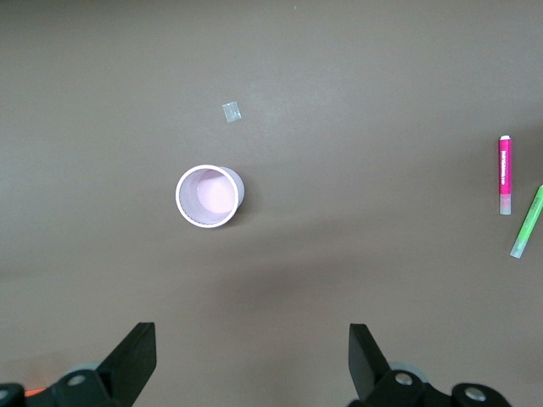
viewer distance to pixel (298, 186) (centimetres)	55.8
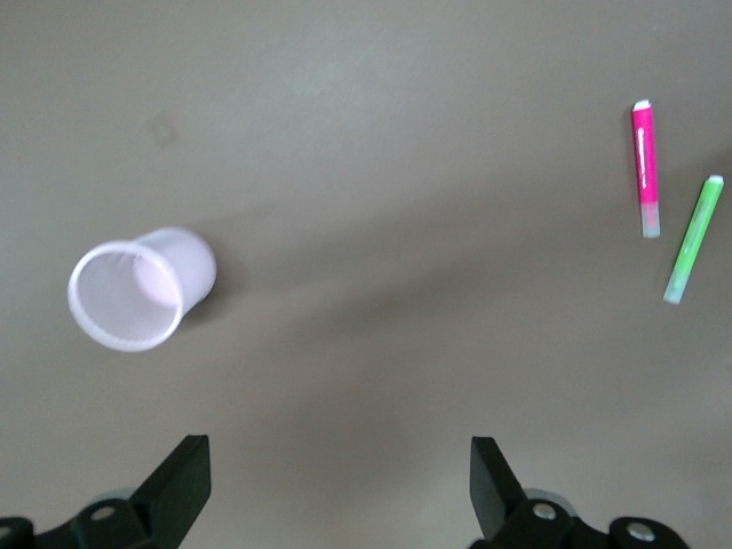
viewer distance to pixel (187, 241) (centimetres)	41.9
